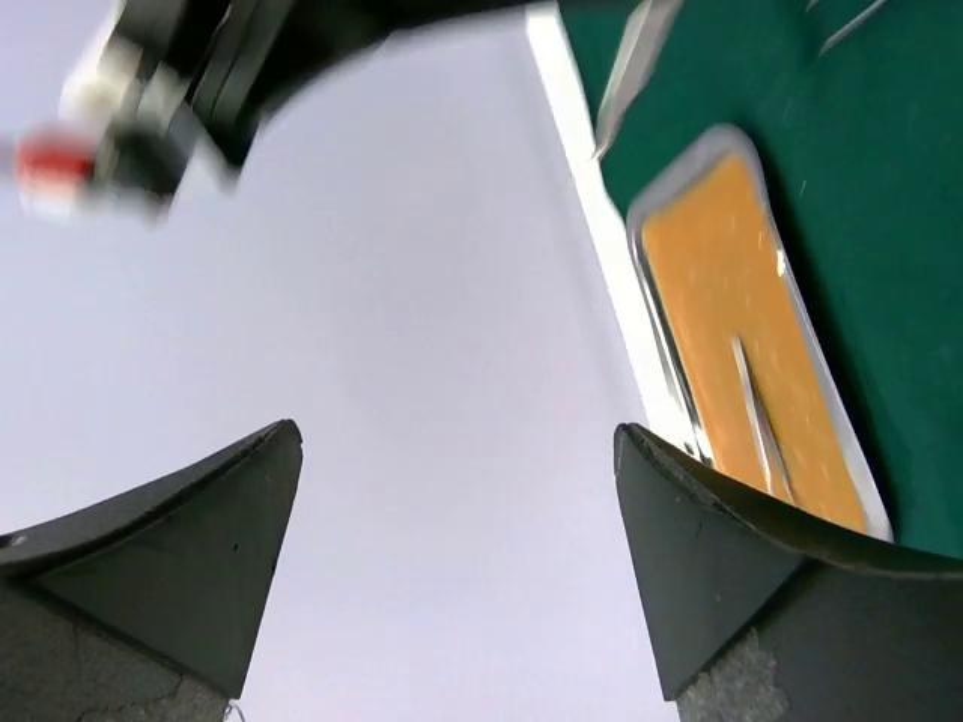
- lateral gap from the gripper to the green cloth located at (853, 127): 15.9cm right.
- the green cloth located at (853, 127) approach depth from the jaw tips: 15.2cm.
